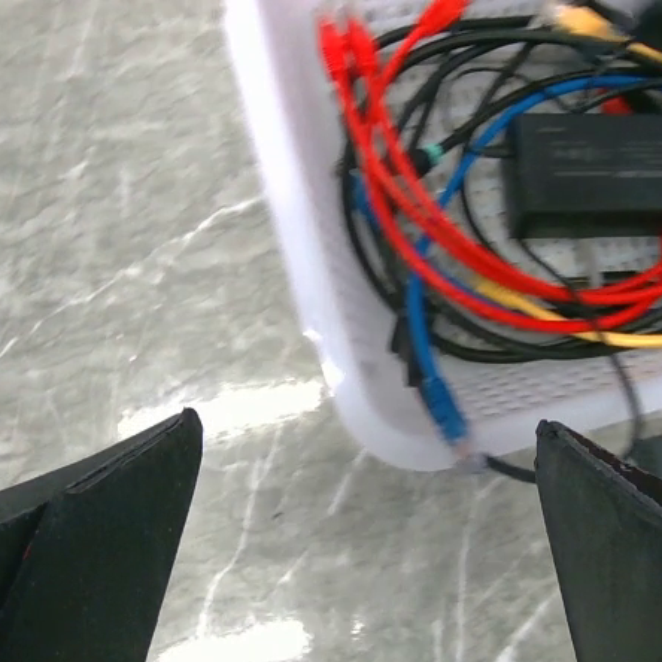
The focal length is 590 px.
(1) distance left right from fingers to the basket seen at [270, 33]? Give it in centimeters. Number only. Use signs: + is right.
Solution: -4.8
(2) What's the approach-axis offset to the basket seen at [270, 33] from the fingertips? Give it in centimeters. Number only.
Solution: 18.5
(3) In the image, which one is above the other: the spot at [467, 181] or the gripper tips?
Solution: the spot at [467, 181]
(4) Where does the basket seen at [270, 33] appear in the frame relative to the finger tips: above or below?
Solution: above
